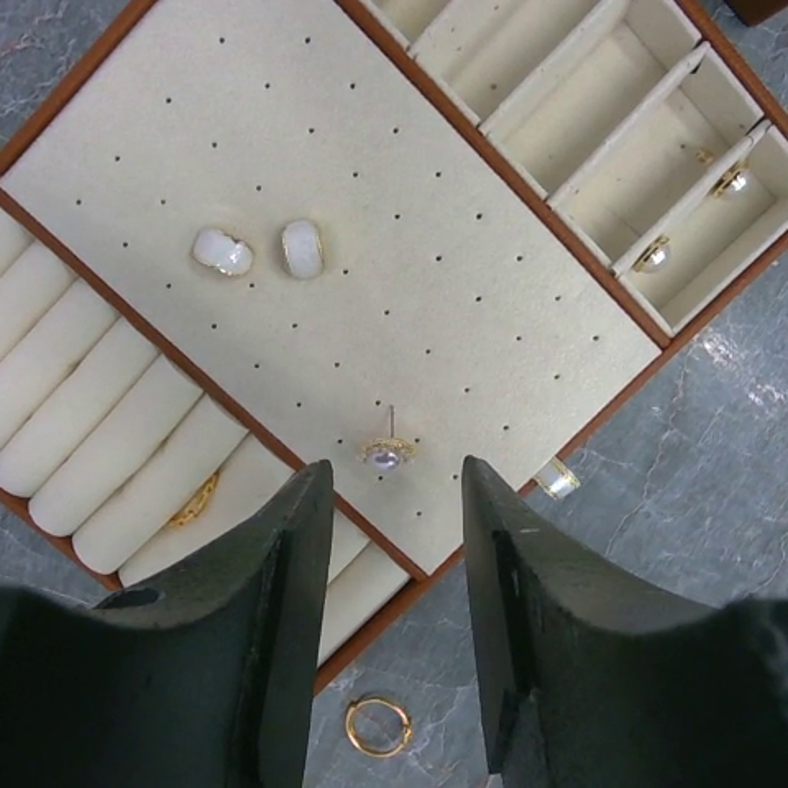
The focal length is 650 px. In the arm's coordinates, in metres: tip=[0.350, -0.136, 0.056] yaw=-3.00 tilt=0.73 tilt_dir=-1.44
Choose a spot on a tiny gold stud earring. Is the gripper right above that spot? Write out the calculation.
Tiny gold stud earring: at (384, 455)
Going straight down, the gripper lands at: (396, 462)
Offset right in the picture ≈ -0.003 m
Offset up in the picture ≈ 0.001 m
Picture right, in the arm's axes = (cos(yaw), sin(yaw)) = (cos(-3.00), sin(-3.00)) = (-0.990, -0.141)
Picture up, in the arm's axes = (-sin(yaw), cos(yaw)) = (0.141, -0.990)
Move = offset right × picture right + offset up × picture up = -0.003 × (-0.990, -0.141) + 0.001 × (0.141, -0.990) = (0.003, -0.001) m
Target = tip + move = (0.350, -0.136) + (0.003, -0.001) = (0.353, -0.137) m
Distance to move = √(0.003² + (-0.001)²) = 0.003 m
Lined up (within 0.02 m)? 0.003 < 0.02, so yes
